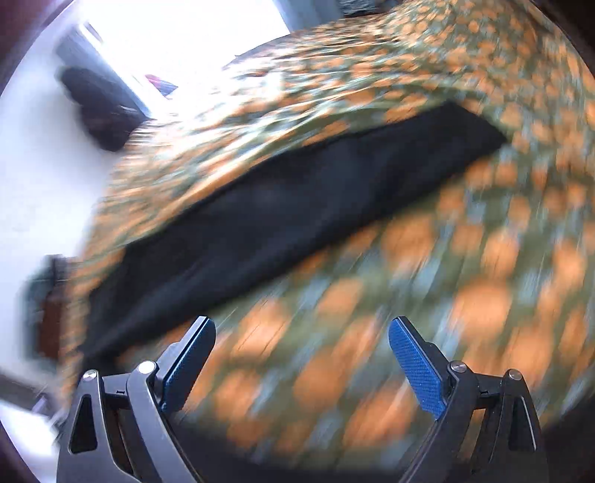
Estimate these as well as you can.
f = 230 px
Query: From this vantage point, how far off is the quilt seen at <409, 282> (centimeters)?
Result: roughly 17.2 centimeters
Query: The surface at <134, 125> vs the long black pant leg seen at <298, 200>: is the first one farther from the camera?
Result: yes
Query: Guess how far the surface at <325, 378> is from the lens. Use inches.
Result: roughly 6.1 inches
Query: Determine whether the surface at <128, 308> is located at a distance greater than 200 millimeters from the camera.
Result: yes
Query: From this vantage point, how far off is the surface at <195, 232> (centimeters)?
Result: roughly 29.0 centimeters
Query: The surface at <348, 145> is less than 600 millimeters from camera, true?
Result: yes
